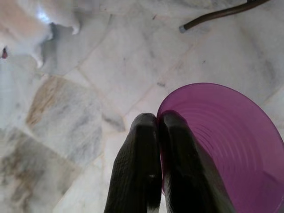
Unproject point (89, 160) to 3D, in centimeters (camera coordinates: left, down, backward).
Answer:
(23.8, 23.1, -77.7)

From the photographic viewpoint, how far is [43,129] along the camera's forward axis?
0.848 meters

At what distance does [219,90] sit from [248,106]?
21mm

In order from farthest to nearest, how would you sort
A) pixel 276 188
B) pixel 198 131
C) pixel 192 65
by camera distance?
1. pixel 192 65
2. pixel 198 131
3. pixel 276 188

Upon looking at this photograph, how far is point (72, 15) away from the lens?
2.772 feet

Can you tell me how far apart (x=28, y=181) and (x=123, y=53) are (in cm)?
74.8

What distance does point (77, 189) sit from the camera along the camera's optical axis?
31.03 inches

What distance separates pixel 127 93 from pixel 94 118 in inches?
7.15

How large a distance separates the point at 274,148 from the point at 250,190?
1.11 inches

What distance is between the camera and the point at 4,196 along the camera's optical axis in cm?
88.4

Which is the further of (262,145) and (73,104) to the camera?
(73,104)

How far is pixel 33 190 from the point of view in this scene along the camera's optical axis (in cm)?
84.7

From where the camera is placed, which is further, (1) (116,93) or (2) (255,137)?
(1) (116,93)

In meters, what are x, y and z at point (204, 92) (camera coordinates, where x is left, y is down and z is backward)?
(-0.040, -0.010, -0.123)

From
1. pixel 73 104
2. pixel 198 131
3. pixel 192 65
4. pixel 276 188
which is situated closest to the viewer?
pixel 276 188

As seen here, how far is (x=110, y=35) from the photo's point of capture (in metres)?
0.805

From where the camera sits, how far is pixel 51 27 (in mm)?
861

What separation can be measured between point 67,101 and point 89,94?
118 mm

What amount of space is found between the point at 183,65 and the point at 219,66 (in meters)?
0.129

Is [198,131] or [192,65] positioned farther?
[192,65]

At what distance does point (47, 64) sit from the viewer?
33.82 inches

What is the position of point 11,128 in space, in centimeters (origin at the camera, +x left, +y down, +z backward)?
(66.3, 10.7, -89.3)

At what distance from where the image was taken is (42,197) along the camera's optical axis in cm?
83.3
